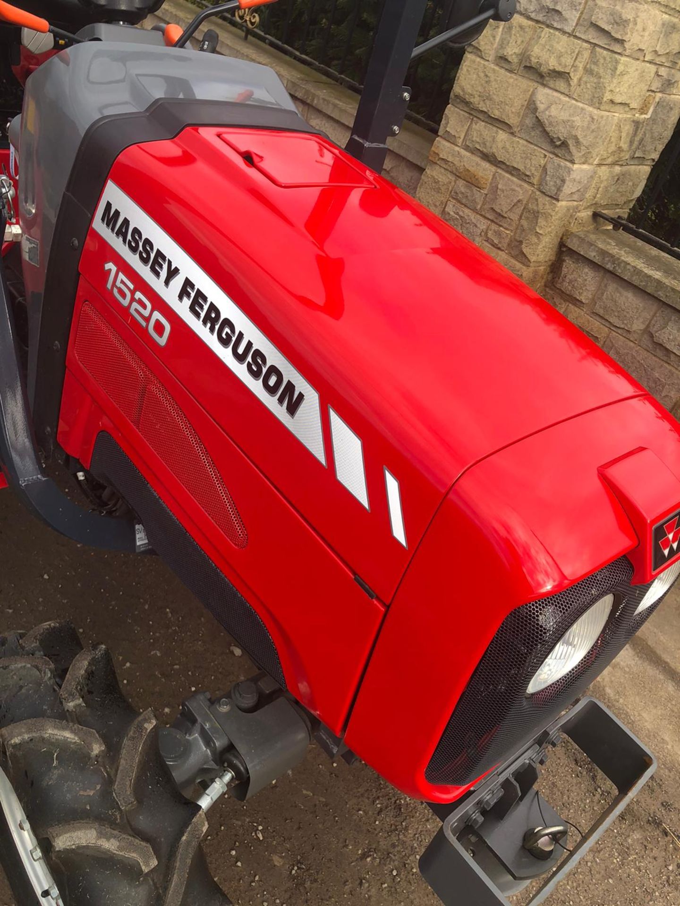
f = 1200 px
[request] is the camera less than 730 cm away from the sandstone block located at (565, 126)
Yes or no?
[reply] Yes
